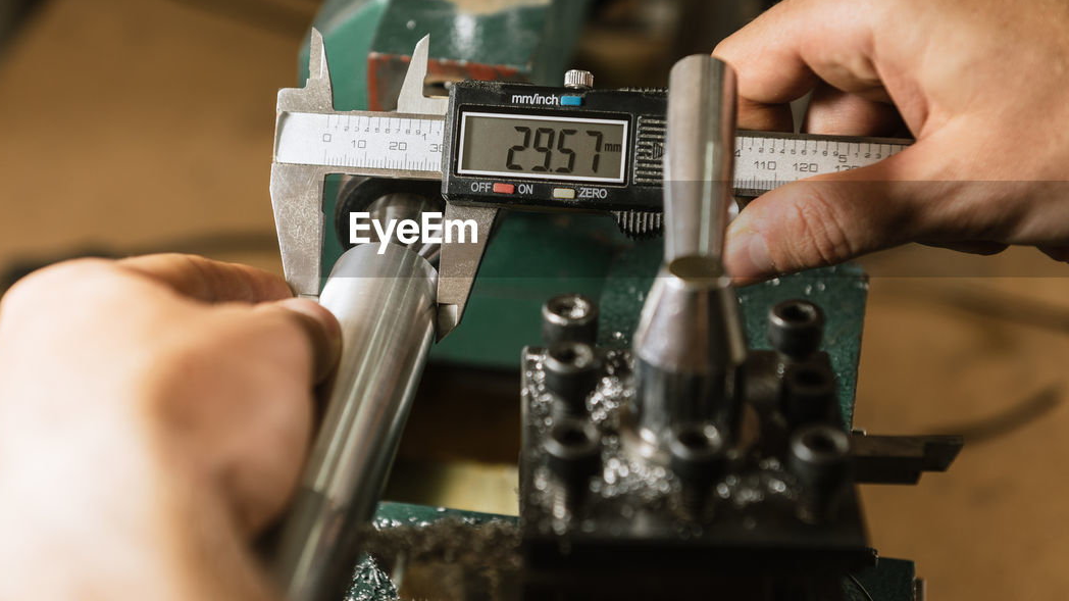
Input: I want the one farther from the camera, the digital caliper or the shiny metal shaft @ (356, 420).
A) the digital caliper B) the shiny metal shaft
Output: A) the digital caliper
Input: Which one's nearer, the spot at pixel (74, 181) or the spot at pixel (217, 394)?
A) the spot at pixel (74, 181) B) the spot at pixel (217, 394)
Output: B) the spot at pixel (217, 394)
Input: What's the range from the camera to the cone-shaped metal tool @ (692, 267)?
A) 60.5 cm B) 38.1 cm
Output: B) 38.1 cm
Input: Can you tell if the spot at pixel (479, 159) is more than 19 cm away from the camera?
A) Yes B) No
Output: A) Yes
